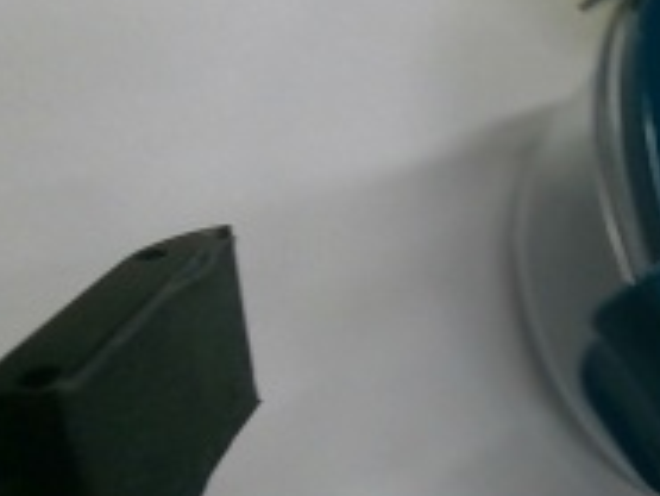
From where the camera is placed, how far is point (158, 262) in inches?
3.79

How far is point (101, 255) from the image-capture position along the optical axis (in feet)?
0.514

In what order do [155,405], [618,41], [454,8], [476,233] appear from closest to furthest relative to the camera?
[155,405]
[618,41]
[476,233]
[454,8]

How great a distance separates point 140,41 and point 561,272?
102 mm

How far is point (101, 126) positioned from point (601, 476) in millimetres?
135

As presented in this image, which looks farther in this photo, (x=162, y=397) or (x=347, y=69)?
(x=347, y=69)

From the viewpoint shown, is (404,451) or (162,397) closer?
(162,397)

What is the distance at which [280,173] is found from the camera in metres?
0.178

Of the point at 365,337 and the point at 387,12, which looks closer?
the point at 365,337

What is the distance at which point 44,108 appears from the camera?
0.164 m

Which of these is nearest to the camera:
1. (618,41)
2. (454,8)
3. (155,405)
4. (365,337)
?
(155,405)

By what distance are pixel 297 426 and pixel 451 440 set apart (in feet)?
0.115

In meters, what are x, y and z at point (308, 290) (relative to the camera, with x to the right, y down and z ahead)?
(-0.004, 0.009, 0.169)

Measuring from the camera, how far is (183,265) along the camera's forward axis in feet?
0.309

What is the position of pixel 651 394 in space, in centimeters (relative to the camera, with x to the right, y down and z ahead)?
(5.6, 2.6, 12.8)

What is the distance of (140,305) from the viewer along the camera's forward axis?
8.5 cm

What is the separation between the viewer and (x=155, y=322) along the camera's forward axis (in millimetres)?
85

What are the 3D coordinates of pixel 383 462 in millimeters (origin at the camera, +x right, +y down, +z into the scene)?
(11, 44, 160)

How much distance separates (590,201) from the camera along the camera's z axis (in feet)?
0.490

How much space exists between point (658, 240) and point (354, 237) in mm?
73

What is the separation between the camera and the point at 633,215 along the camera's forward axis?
0.131 metres

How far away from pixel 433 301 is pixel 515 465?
0.042 m
